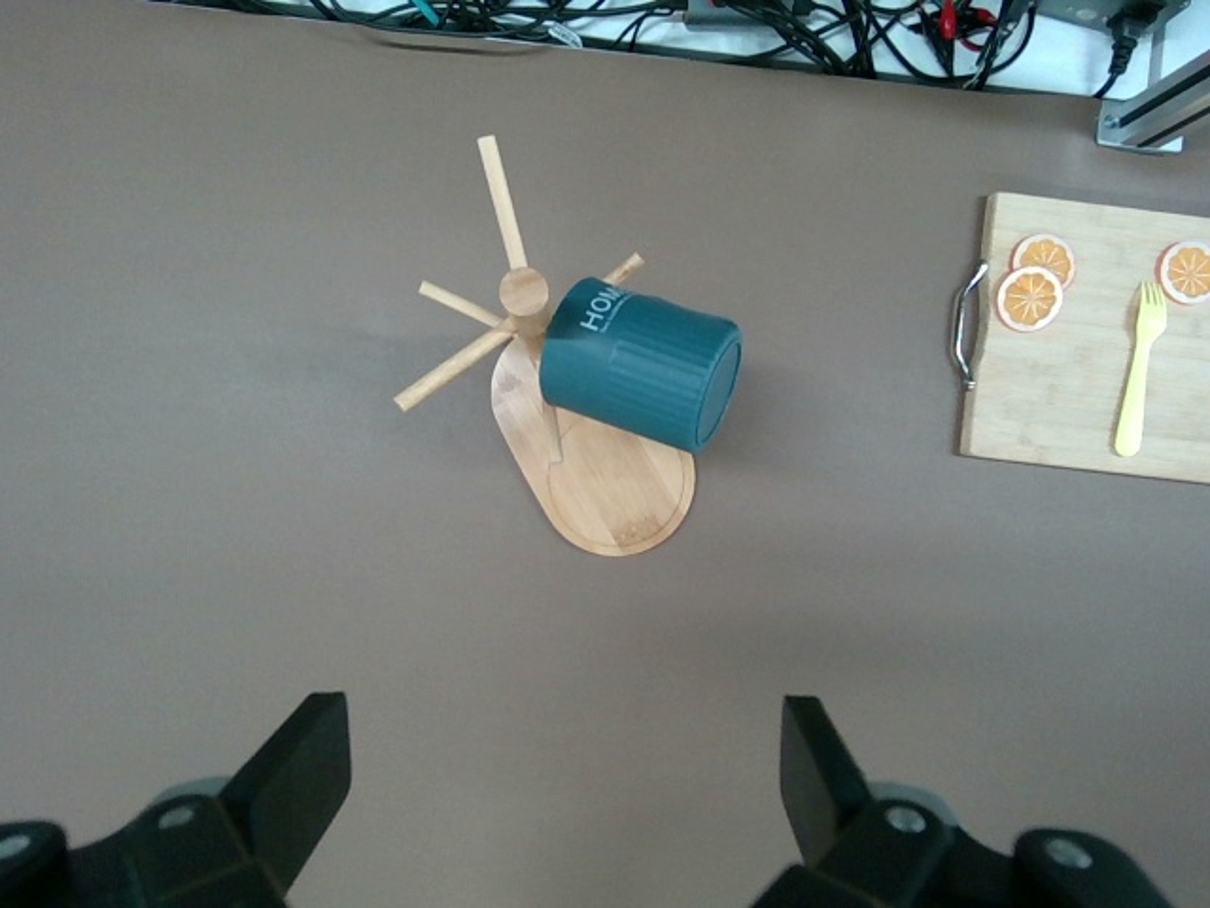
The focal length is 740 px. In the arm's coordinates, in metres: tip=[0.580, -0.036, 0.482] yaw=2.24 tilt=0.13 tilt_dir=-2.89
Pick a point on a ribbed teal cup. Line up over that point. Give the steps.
Ribbed teal cup: at (639, 364)
Where the gripper would land: (572, 548)
Gap right in the image ≈ 0.040 m
Gap up in the image ≈ 0.121 m
Image right, in the arm's axes = (cos(yaw), sin(yaw)) = (cos(2.24), sin(2.24)) = (-0.620, 0.784)
Image up, in the arm's axes = (-sin(yaw), cos(yaw)) = (-0.784, -0.620)
Move = gap right · image right + gap up · image up = 0.040 · (-0.620, 0.784) + 0.121 · (-0.784, -0.620) = (-0.120, -0.044) m
Goal = tip + move = (0.580, -0.036) + (-0.120, -0.044) = (0.460, -0.080) m
Distance to move = √((-0.120)² + (-0.044)²) = 0.128 m
Already lined up (within 0.02 m)? 0.128 ≥ 0.02, so no
